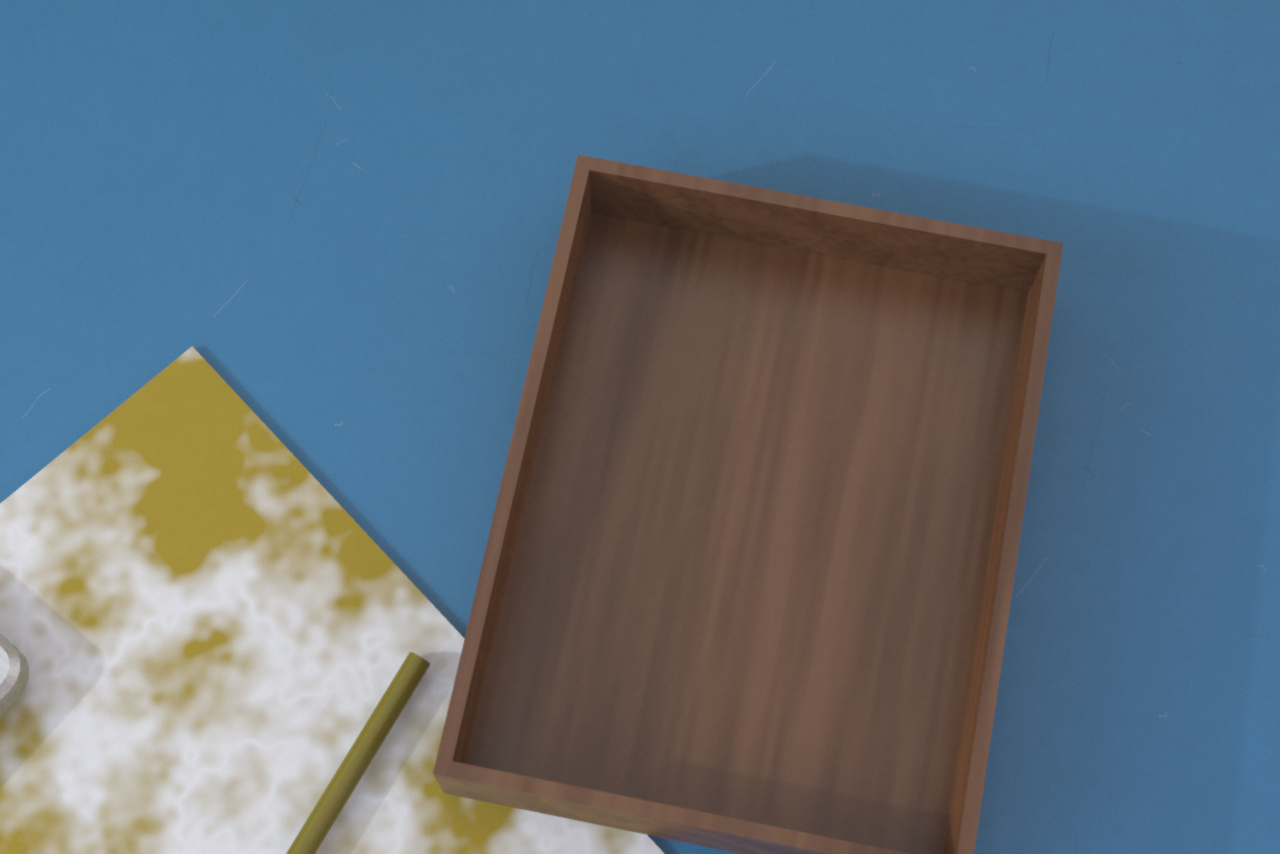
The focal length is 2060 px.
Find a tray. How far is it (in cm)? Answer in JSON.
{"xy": [756, 522], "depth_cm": 52.0}
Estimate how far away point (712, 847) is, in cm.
49.5
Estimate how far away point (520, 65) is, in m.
0.567
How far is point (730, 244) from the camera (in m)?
0.545
